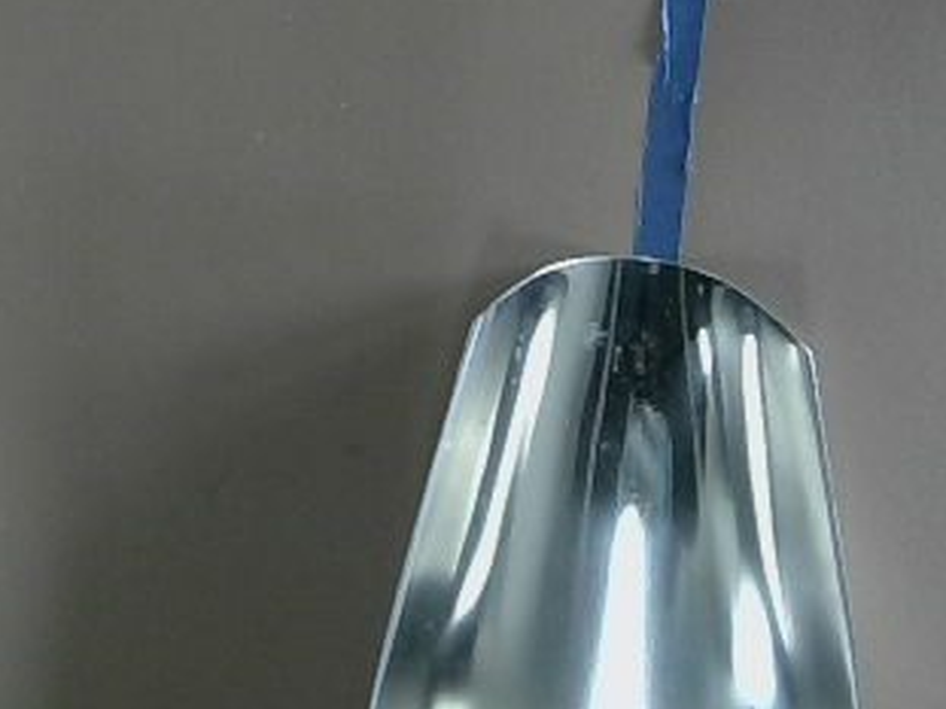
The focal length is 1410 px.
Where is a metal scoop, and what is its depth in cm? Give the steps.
Location: (615, 707)
Endpoints: (399, 582), (841, 582)
Size in the image = 841 - 399 = 442 px
Physical size ~ 9.1 cm
Distance from the camera = focal length * physical size / size in the image = 1410 * 9.1 / 442 = 29.0 cm
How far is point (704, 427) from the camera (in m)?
0.291
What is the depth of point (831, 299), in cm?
30.7
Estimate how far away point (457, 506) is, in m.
0.290
